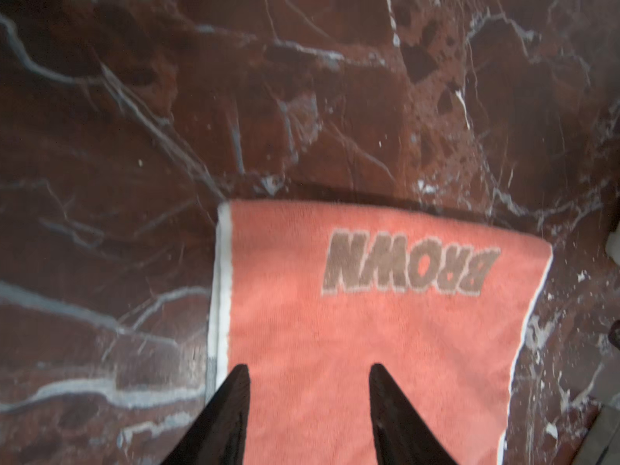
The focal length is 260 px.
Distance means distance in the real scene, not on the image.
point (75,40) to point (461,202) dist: 24.7 centimeters
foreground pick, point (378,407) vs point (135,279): point (378,407)
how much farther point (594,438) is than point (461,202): 9.5 centimeters
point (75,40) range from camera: 11.6 centimeters
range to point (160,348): 14.2 centimeters
